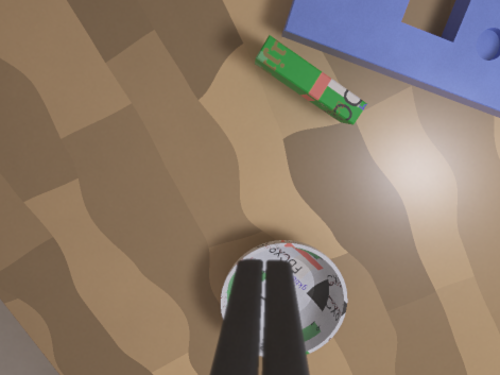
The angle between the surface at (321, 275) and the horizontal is 40°.
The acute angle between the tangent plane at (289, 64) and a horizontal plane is 0°.
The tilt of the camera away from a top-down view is 11°.
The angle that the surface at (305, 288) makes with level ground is 0°.
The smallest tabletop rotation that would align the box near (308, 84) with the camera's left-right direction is 32°.
